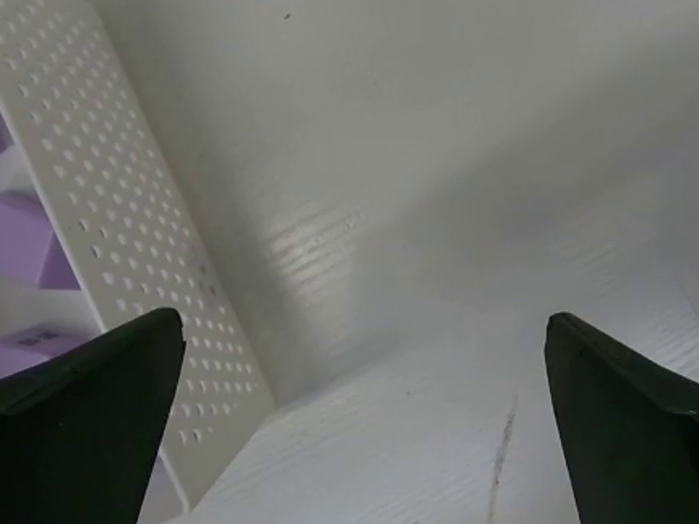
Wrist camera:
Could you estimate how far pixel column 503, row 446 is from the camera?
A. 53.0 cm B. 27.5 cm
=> B
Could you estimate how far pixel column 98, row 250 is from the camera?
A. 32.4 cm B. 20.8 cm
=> B
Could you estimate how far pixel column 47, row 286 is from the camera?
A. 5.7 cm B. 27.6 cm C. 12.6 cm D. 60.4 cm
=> B
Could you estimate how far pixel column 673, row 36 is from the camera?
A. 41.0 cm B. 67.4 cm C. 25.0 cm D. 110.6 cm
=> C
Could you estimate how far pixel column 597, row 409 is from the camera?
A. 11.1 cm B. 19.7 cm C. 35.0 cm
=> A
